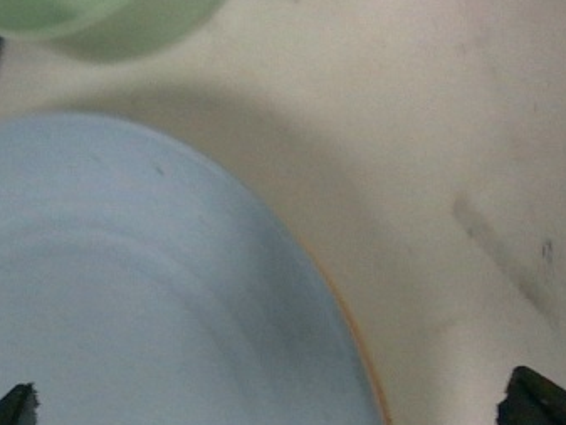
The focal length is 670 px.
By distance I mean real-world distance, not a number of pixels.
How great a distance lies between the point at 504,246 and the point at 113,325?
4.79 inches

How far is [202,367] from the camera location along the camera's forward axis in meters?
0.202

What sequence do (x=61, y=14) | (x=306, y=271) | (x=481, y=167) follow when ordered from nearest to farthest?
(x=306, y=271)
(x=481, y=167)
(x=61, y=14)

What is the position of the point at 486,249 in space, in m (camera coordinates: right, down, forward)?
(0.054, 0.010, 0.191)

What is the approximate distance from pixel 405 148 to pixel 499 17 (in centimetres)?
4.7

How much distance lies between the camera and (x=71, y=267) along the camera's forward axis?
0.227 m

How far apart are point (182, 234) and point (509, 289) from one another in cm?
9.4

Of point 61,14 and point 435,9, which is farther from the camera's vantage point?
point 61,14

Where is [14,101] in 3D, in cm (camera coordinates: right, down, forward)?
(-11.0, -4.6, 26.5)

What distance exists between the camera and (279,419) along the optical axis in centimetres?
18.6

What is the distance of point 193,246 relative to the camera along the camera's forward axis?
0.672 feet

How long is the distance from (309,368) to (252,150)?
79 millimetres

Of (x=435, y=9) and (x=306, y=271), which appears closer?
(x=306, y=271)

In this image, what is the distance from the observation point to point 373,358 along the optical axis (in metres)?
0.192

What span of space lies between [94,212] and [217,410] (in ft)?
0.257

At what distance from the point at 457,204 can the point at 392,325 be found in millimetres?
39

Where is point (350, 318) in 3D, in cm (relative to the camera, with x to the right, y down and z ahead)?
(1.9, 3.1, 19.8)

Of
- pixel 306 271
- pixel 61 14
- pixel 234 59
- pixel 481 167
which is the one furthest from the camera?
pixel 61 14

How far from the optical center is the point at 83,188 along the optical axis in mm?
220

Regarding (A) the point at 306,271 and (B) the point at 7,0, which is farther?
(B) the point at 7,0

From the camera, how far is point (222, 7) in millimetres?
242

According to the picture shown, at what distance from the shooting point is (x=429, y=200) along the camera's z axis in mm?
200

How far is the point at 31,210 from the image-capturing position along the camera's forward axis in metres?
0.231
